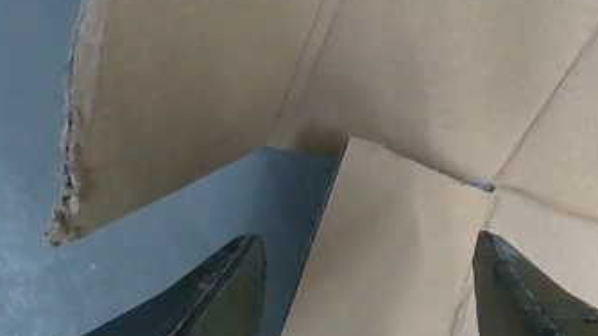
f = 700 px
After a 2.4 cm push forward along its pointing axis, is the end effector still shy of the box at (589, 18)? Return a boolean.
True
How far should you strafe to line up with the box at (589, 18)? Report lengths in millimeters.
Right: 53 mm
